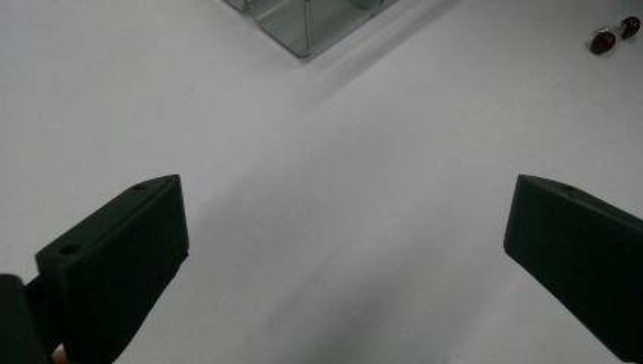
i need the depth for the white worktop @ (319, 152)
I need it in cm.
17.1 centimeters.
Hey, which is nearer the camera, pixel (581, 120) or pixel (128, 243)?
Pixel (128, 243).
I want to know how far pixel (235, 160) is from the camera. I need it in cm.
17.0 centimeters.
